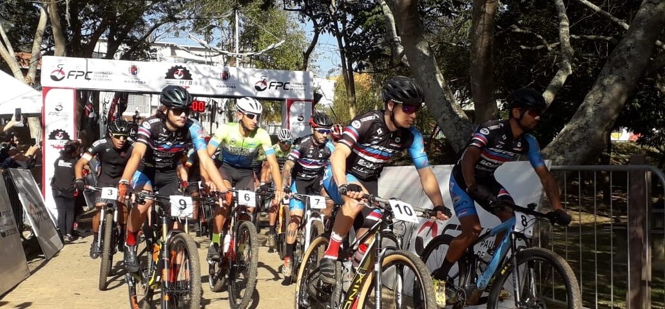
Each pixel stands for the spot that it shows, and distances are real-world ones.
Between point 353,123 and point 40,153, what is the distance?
18.3 metres

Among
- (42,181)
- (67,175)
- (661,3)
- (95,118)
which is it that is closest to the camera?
(661,3)

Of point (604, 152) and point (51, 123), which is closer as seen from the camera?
point (51, 123)

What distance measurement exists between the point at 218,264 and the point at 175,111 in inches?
69.1

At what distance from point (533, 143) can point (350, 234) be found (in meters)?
2.21

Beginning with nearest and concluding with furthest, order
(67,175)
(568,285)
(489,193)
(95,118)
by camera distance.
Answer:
(568,285) < (489,193) < (67,175) < (95,118)

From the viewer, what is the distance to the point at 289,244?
7.95 m

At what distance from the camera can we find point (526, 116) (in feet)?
17.7

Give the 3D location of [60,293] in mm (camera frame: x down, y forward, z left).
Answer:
(1691, 7711, 3316)

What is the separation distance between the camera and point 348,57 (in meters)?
22.0

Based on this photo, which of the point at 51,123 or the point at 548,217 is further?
the point at 51,123

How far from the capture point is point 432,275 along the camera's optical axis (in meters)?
5.61

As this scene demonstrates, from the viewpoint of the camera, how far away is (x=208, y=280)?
7996 mm

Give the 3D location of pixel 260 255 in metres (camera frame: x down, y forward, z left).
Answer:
(1.67, 10.49, 1.20)

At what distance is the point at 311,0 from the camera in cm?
2267

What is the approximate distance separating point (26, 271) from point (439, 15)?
538 inches

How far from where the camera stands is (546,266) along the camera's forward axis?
184 inches

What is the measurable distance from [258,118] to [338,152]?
2.53m

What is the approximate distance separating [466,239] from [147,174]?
3574 millimetres

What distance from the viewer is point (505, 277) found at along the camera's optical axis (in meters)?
4.86

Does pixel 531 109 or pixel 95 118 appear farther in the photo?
pixel 95 118

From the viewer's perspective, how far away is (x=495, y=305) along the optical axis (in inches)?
191

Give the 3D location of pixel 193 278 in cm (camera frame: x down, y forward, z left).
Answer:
(98, 502, 110)
